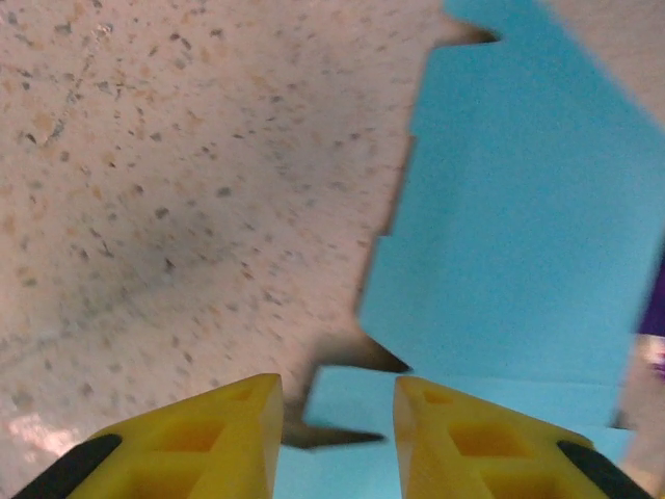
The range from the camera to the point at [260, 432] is 6.9 centimeters.
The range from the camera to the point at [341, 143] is 13.8 centimeters.
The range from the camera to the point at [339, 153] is 13.9 centimeters.
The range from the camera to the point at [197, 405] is 7.4 centimeters.
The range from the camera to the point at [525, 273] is 19.6 centimeters.
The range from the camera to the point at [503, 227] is 18.2 centimeters.
